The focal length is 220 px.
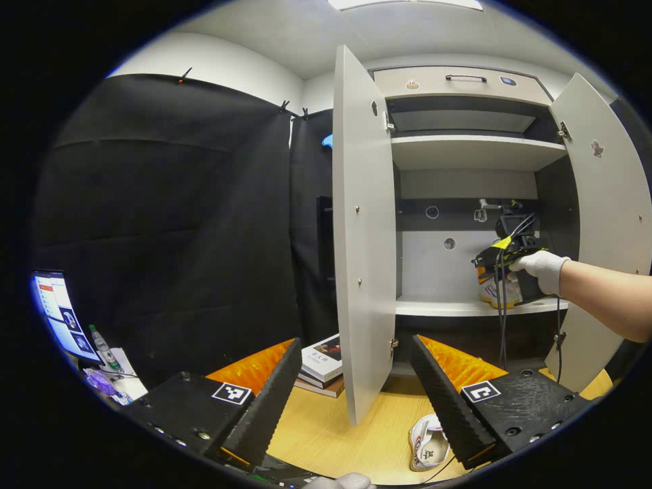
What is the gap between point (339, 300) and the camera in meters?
0.23

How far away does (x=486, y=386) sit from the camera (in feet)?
0.18

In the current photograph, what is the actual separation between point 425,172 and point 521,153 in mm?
310

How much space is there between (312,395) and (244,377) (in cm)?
56.0

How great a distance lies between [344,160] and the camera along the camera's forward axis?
8.43 inches

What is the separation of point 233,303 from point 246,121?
34.19 inches

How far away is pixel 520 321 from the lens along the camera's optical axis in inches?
17.31

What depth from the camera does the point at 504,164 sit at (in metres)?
0.42

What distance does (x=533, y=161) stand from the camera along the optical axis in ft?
1.12

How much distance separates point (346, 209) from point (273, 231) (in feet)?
2.47

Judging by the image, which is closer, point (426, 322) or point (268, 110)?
point (426, 322)

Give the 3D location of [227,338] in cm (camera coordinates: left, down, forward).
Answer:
(41.8, 42.6, 75.0)

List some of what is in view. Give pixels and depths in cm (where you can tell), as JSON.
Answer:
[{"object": "small bottle", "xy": [101, 343]}, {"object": "shoe cabinet", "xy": [471, 153], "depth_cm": 40.7}, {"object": "screen", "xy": [60, 316]}, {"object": "drawer", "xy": [464, 81]}, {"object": "table", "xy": [335, 435]}]

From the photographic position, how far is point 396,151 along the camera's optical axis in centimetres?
46.8

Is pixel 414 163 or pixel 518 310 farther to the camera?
pixel 414 163

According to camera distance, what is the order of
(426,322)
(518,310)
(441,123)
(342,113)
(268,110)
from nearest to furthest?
(342,113) < (518,310) < (441,123) < (426,322) < (268,110)

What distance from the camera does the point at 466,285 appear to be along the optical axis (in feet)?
1.79

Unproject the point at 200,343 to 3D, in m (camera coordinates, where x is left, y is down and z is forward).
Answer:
(0.506, 0.421, 0.659)
